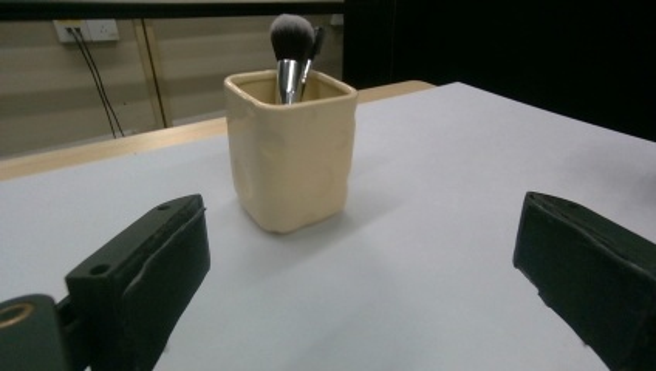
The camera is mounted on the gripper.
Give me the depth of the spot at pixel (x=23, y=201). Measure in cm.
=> 28.6 cm from the camera.
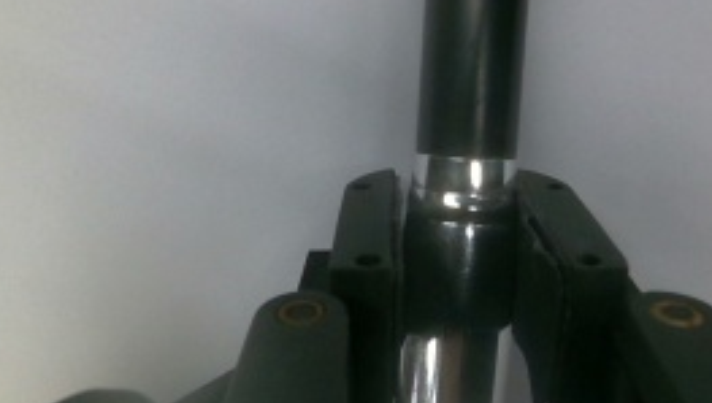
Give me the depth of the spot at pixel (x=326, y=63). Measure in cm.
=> 11.1 cm from the camera.
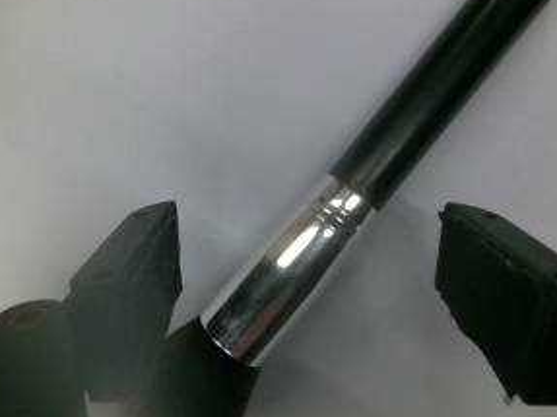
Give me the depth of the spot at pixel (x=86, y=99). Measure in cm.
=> 12.0 cm from the camera.
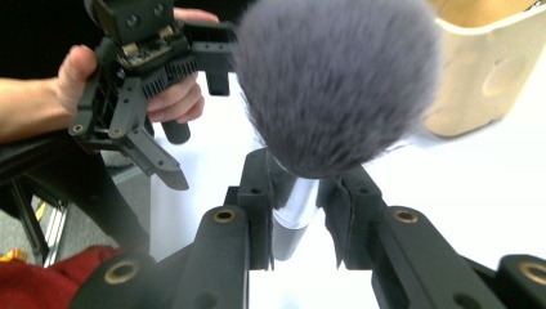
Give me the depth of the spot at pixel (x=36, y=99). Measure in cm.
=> 28.6 cm from the camera.
